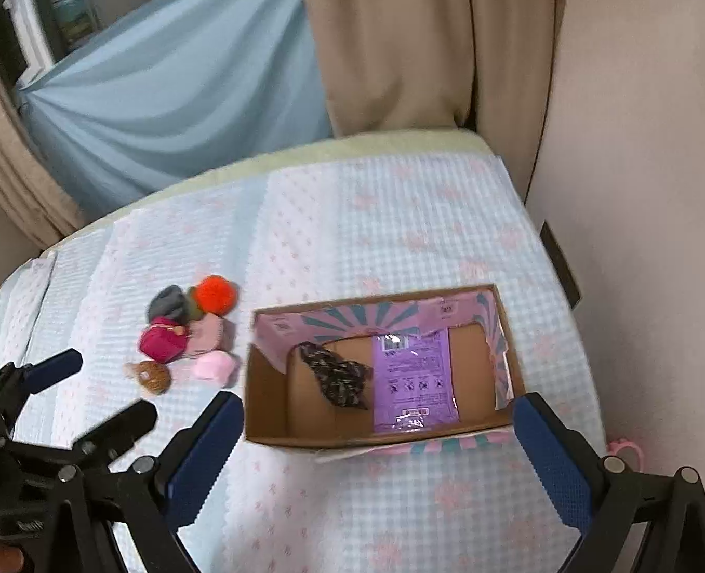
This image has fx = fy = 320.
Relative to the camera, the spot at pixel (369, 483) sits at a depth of 34.3 centimeters.
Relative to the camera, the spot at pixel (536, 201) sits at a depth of 74.9 centimeters.
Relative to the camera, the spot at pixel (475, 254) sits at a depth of 49.6 centimeters.
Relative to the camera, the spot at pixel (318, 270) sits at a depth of 53.9 centimeters.
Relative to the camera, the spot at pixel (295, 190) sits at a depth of 66.3 centimeters.
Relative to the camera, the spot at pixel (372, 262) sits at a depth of 52.6 centimeters.
